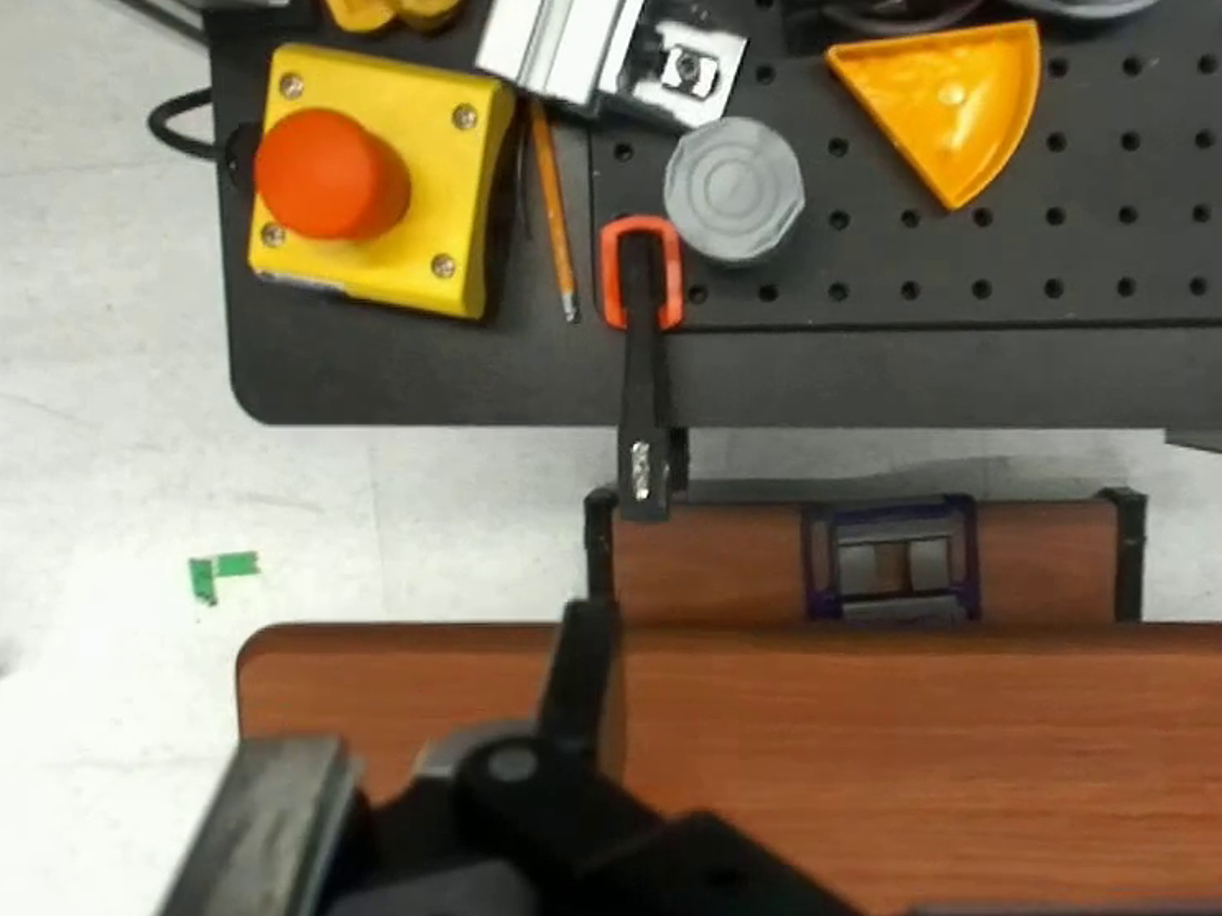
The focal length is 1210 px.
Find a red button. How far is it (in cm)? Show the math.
Position in the image: (331, 173)
Edge pixels: (254, 175), (408, 175)
Span in the image = 408 - 254 = 154 px
Actual span ≈ 4.3 cm
Distance from the camera = focal length × actual span / span in the image = 1210 × 4.3 / 154 = 33.8 cm
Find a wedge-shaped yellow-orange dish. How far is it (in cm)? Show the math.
Position in the image: (949, 102)
Edge pixels: (930, 33), (953, 209)
Span in the image = √((953 - 930)² + (209 - 33)²) = 177 px
Actual span ≈ 5.9 cm
Distance from the camera = focal length × actual span / span in the image = 1210 × 5.9 / 177 = 40.3 cm
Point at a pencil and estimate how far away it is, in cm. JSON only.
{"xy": [553, 214], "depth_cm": 43.2}
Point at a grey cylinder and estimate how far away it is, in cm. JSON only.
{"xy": [732, 191], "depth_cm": 37.0}
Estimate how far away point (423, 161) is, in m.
0.38
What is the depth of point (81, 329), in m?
1.17
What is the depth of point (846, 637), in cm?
45.1
